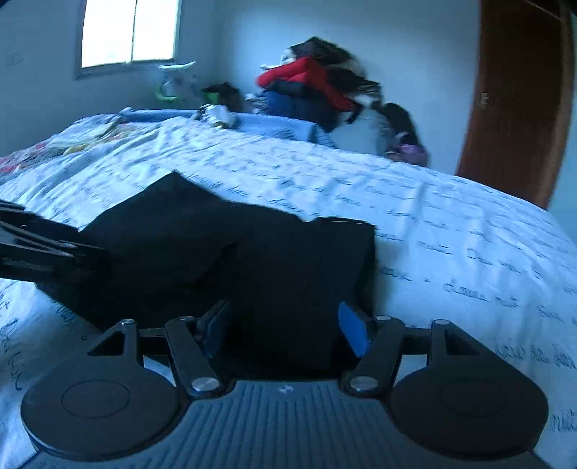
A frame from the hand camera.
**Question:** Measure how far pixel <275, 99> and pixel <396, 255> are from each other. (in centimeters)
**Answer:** 198.3 cm

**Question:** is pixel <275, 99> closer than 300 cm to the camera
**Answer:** yes

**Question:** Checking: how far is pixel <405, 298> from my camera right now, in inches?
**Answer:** 7.8 in

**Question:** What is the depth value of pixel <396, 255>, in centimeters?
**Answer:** 24.6 cm

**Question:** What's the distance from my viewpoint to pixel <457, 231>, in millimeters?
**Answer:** 295 mm

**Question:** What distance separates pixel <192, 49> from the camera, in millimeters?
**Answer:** 2098 mm

